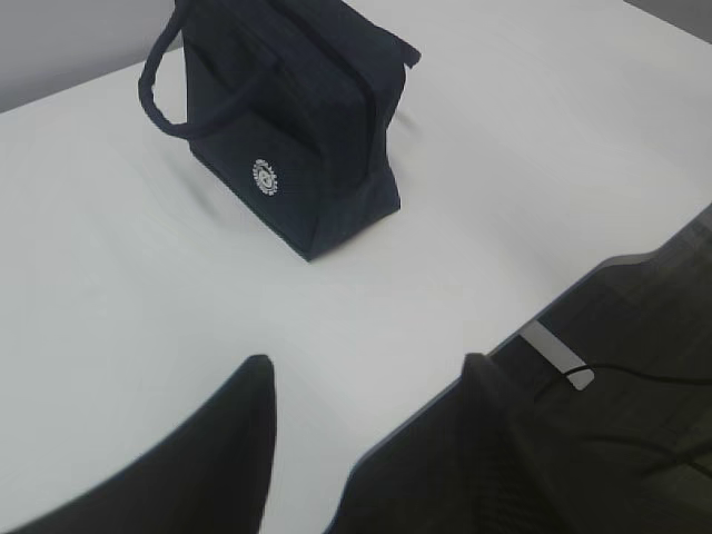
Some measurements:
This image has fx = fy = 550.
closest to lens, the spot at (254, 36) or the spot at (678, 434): The spot at (254, 36).
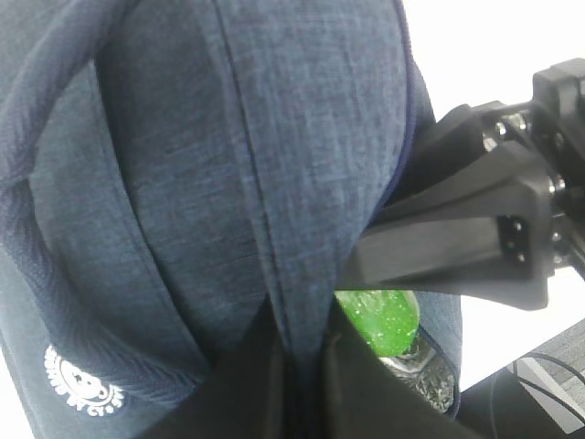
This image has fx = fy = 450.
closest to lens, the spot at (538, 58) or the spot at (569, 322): The spot at (538, 58).
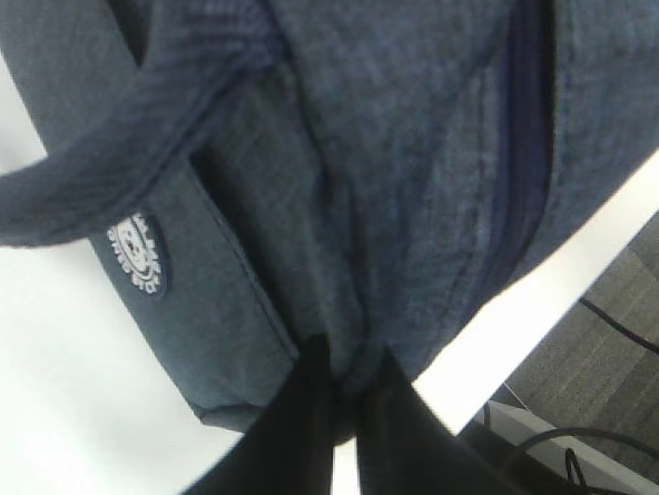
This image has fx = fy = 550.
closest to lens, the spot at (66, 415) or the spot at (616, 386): The spot at (66, 415).
